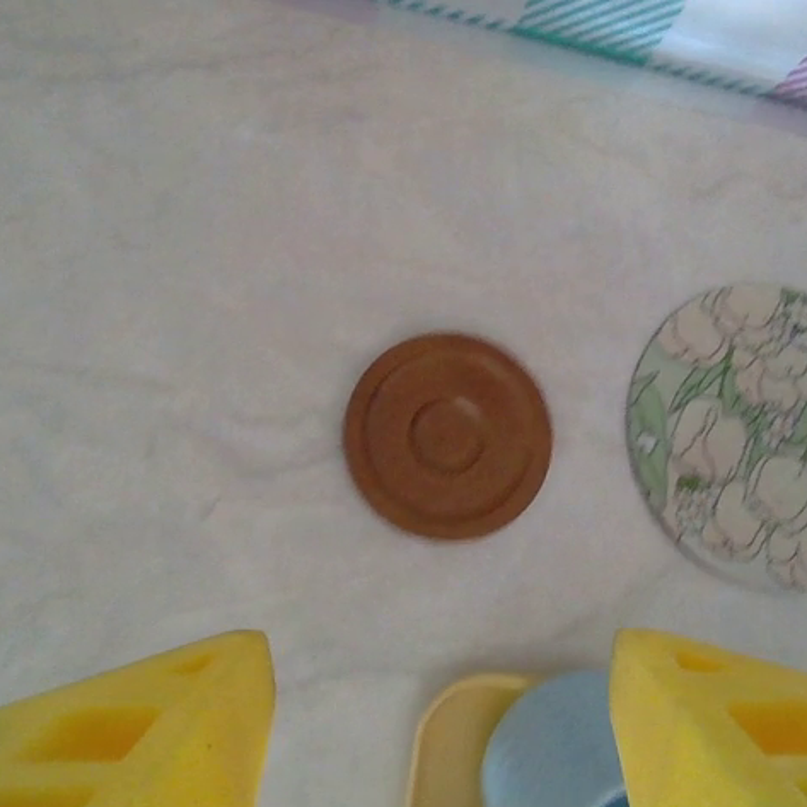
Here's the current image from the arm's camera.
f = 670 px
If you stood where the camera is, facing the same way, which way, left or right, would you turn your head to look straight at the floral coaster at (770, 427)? right
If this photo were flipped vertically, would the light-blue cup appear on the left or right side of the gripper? right
